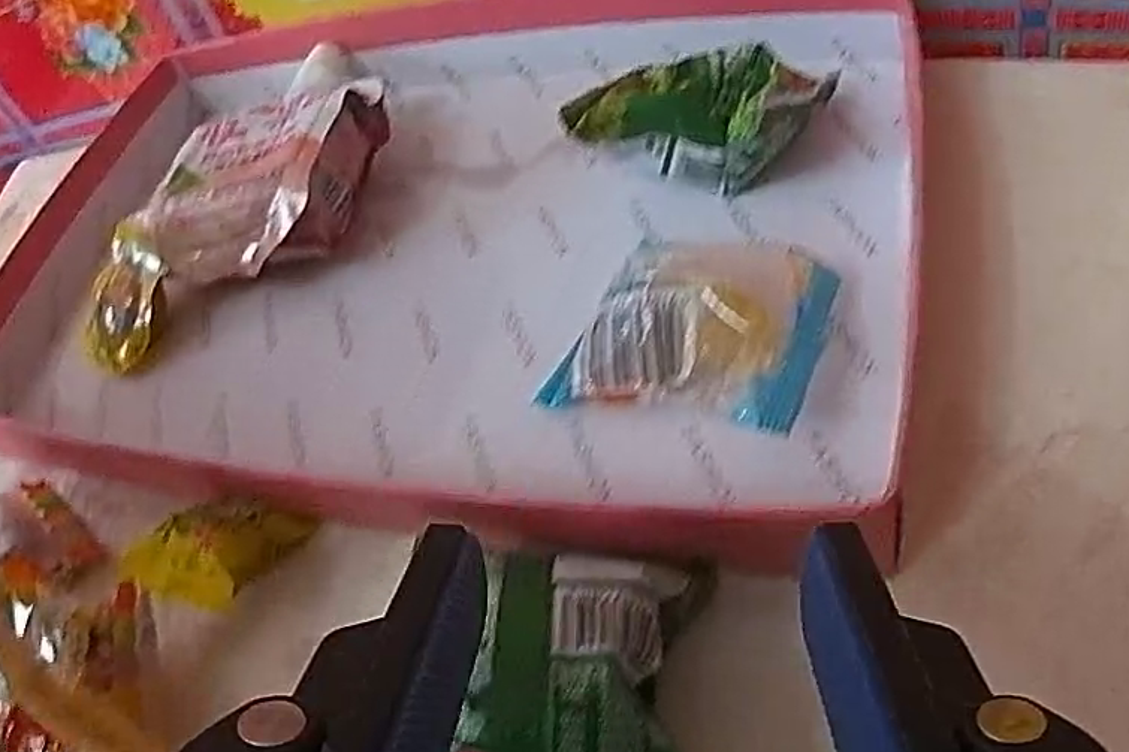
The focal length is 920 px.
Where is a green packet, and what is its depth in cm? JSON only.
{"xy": [717, 118], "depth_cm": 22.0}
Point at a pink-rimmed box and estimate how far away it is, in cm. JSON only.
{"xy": [367, 381], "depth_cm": 22.2}
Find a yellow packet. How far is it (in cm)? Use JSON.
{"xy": [201, 550], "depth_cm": 17.1}
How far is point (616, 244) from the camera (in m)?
0.233
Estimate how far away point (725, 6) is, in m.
0.263
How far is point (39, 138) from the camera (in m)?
0.367
